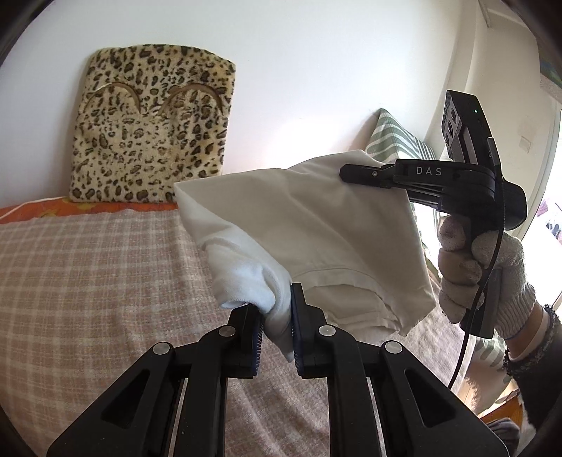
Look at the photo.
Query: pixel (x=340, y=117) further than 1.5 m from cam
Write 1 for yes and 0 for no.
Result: 0
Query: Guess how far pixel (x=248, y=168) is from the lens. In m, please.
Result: 0.618 m
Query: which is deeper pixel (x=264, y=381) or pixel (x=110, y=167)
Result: Pixel (x=110, y=167)
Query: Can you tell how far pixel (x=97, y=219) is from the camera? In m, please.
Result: 0.304 m
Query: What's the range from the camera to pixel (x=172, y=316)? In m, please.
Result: 0.234 m
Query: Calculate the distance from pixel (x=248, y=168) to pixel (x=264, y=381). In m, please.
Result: 0.553 m
